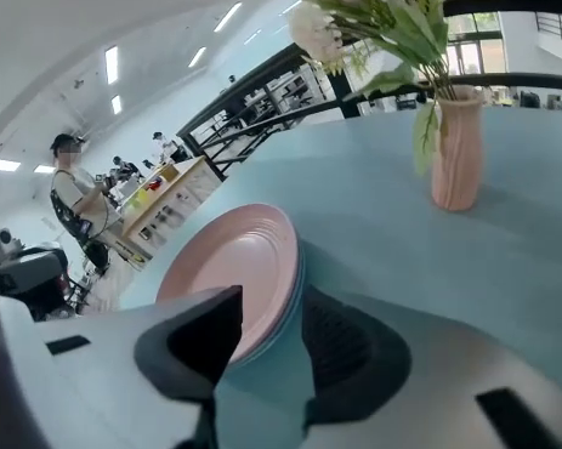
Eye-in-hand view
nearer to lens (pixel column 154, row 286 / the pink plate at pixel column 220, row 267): the pink plate at pixel column 220, row 267
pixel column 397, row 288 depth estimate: 0.174 meters
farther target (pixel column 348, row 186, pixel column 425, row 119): pixel column 348, row 186
